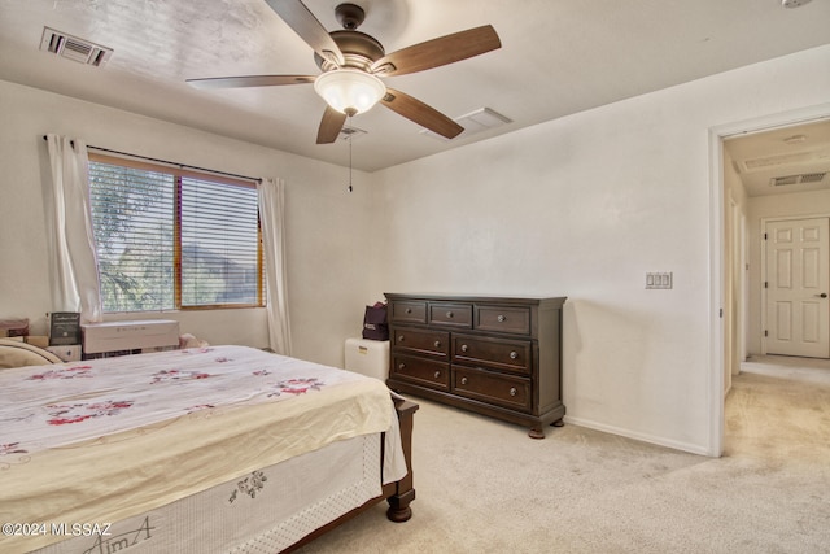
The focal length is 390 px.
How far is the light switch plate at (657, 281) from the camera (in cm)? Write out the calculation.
Edge pixels: (645, 280), (673, 280)
Real size ~ 20.0 cm
Apparent size = 673 - 645 = 28 px
Distance from the camera = focal length * real size / apparent size = 390 * 20.0 / 28 = 278.6 cm
